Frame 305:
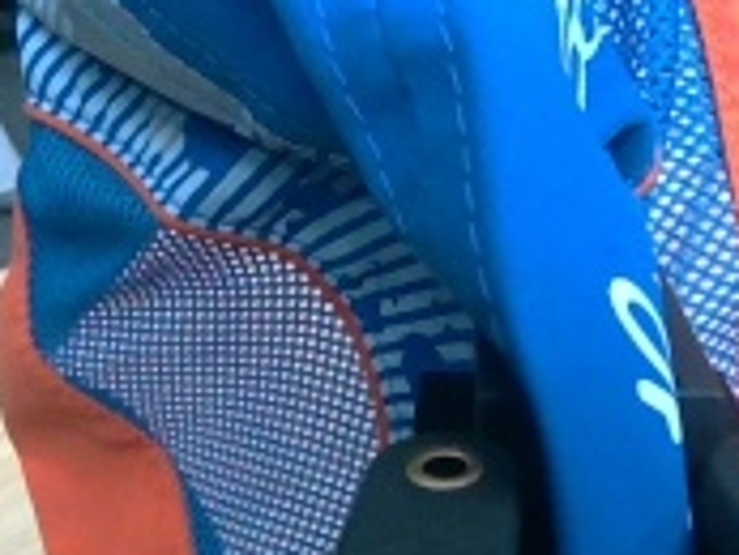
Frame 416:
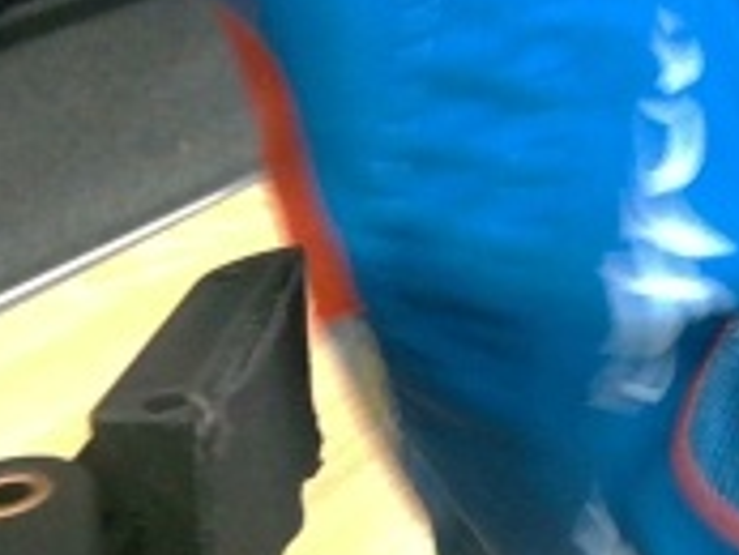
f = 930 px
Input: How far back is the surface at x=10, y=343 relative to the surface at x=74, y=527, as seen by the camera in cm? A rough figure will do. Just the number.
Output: 45
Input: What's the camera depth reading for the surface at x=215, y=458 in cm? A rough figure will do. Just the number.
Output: 7
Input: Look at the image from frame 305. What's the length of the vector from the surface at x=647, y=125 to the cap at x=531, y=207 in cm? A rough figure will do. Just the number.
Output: 4
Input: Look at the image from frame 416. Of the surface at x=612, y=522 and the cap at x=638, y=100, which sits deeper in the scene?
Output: surface at x=612, y=522
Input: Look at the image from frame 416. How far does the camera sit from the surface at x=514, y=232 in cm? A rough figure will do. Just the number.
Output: 10
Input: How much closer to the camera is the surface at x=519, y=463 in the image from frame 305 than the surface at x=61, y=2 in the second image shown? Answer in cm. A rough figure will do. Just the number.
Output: 191
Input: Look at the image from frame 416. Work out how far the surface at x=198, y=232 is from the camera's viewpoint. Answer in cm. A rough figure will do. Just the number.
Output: 57
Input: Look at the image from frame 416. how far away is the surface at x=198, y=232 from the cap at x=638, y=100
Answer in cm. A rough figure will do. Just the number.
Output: 49
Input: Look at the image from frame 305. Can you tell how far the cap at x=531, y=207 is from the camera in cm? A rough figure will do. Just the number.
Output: 8
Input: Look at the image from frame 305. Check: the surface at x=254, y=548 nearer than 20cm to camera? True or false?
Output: True.
